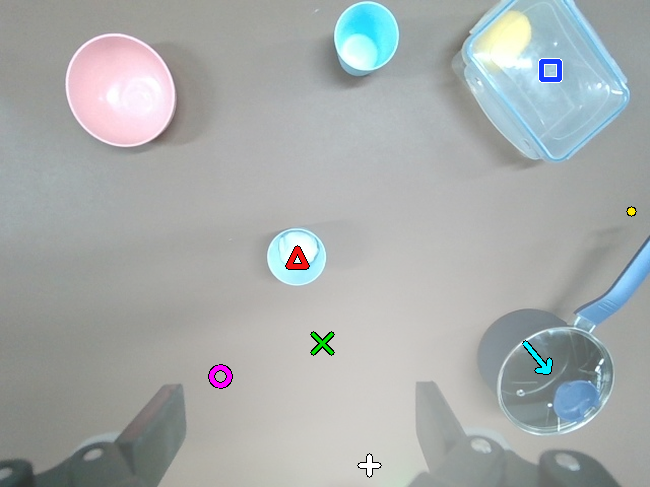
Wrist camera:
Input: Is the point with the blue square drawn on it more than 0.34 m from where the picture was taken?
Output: Yep
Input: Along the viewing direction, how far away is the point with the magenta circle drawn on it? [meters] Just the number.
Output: 0.634
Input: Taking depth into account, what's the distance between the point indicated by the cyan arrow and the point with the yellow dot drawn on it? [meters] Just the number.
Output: 0.280
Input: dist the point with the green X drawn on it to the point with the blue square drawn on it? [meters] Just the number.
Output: 0.502
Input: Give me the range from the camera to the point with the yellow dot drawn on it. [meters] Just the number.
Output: 0.599
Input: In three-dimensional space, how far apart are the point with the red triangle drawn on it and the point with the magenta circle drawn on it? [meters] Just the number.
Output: 0.239
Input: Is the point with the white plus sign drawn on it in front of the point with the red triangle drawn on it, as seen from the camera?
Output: Nope
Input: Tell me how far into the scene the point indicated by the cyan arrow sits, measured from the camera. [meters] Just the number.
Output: 0.624
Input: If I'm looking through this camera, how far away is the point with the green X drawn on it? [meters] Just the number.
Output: 0.629
